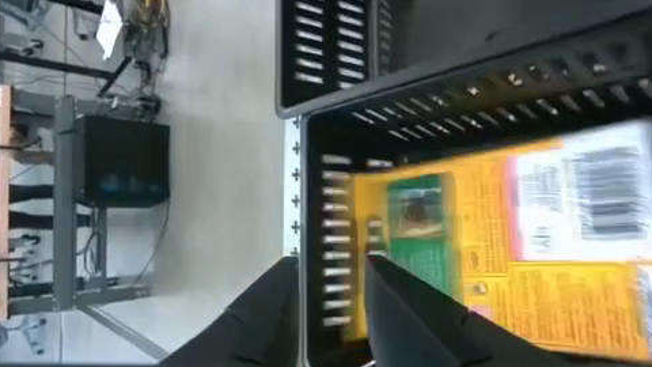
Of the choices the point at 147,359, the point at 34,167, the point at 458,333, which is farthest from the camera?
the point at 147,359

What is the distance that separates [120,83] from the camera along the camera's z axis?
2.89 meters

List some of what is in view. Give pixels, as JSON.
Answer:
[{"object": "yellow-and-green crayon box", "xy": [534, 252]}]

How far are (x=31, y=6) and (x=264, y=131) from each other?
233.3 cm

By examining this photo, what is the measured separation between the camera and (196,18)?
2.35 meters

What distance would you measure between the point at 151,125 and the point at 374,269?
2.54m

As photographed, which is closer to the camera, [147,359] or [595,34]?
[595,34]

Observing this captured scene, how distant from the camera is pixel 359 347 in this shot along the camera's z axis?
18.1 cm

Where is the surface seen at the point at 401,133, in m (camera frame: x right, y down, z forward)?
(0.032, -0.021, 0.193)

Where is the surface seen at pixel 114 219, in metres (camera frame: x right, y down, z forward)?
(-1.528, 0.260, 3.064)

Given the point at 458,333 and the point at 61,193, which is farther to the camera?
the point at 61,193

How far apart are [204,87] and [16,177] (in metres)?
1.21

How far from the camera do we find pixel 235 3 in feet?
6.83

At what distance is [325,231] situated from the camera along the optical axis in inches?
7.20

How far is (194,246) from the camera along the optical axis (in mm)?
2327

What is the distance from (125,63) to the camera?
105.27 inches

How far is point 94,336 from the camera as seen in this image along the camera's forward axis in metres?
3.31

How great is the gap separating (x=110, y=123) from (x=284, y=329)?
246.3cm
